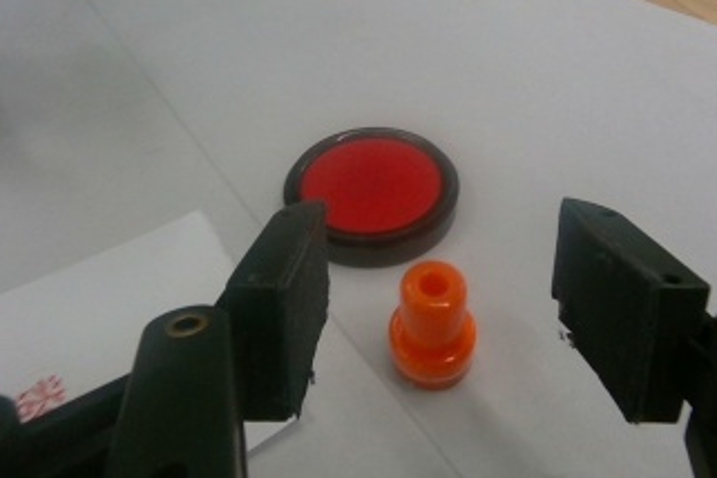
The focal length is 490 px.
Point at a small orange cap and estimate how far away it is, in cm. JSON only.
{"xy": [429, 322], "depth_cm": 12.8}
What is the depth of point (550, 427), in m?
0.137
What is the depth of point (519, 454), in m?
0.132
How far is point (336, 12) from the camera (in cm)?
33.1
